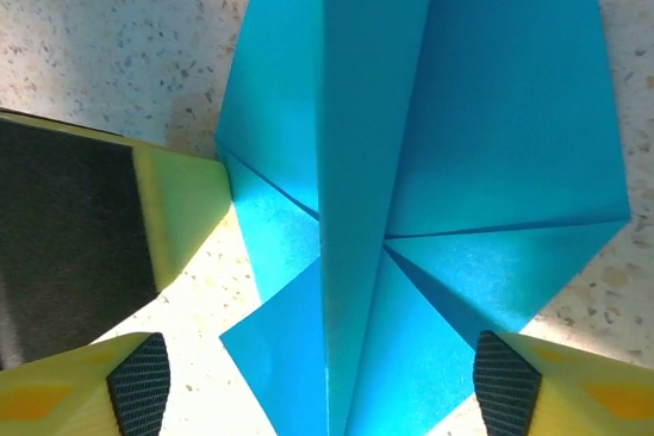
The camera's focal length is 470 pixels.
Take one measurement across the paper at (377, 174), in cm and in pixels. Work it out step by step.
Actual size: about 10.0 cm
Edge pixels: (231, 179), (623, 168)
Size in pixels = sqrt((623 - 231)^2 + (179 - 168)^2) = 392 px
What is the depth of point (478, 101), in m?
0.097
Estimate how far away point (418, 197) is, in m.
0.109
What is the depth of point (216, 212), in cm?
13.4
